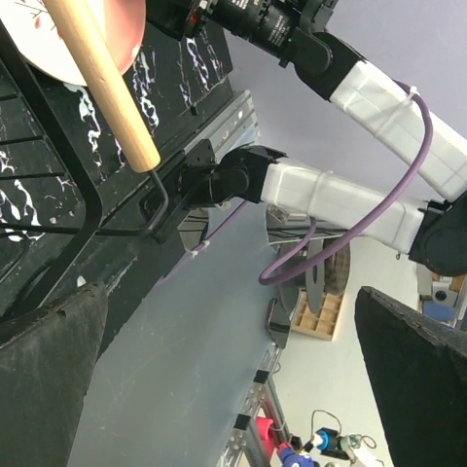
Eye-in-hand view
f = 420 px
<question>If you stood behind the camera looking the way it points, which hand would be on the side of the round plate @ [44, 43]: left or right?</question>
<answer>Left</answer>
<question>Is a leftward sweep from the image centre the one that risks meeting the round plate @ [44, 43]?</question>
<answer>Yes</answer>
